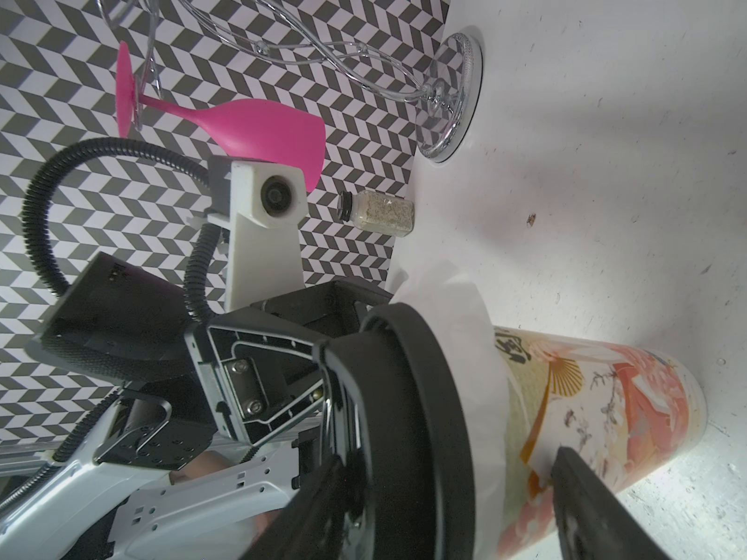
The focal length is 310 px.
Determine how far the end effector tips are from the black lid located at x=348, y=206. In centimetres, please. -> 42.2 cm
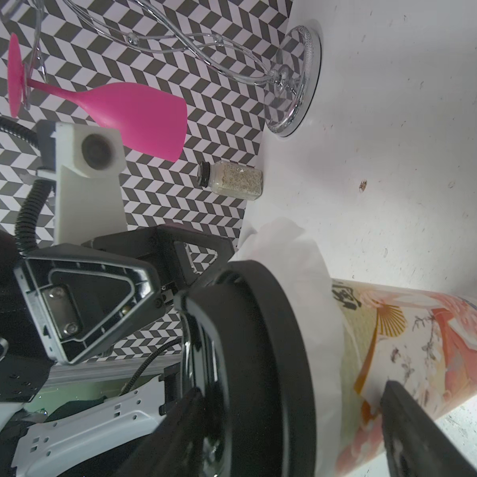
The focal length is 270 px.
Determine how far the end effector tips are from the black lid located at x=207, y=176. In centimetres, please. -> 43.0 cm
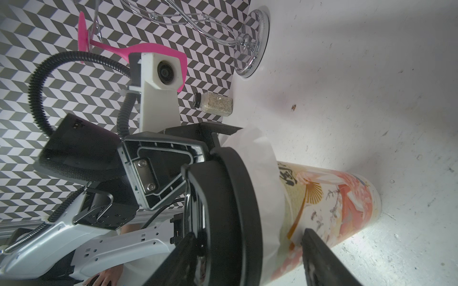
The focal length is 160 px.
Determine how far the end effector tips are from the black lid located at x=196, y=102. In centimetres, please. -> 40.6 cm
